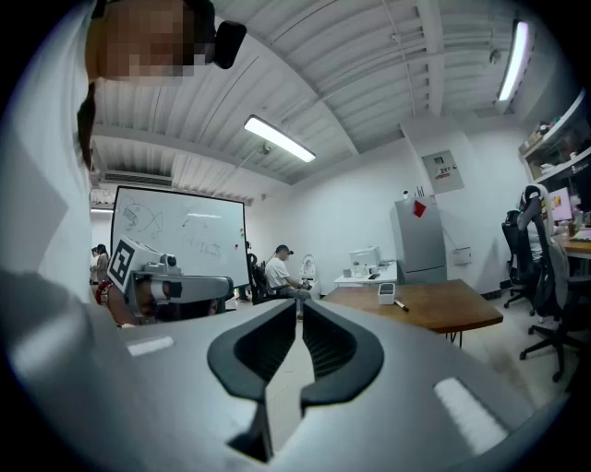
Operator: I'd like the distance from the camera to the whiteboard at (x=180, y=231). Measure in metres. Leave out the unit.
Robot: 0.97
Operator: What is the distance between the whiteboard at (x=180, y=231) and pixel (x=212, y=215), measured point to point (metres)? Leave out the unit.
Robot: 0.34
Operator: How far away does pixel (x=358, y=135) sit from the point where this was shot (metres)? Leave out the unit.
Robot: 2.06
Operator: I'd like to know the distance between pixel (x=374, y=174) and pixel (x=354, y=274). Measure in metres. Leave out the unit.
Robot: 1.79
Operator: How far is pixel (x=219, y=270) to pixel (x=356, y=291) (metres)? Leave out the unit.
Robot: 1.22
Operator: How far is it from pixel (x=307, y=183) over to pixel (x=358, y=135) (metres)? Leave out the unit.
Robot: 1.47
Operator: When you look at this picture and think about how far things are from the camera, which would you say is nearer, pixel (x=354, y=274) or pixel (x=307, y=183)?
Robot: pixel (x=354, y=274)
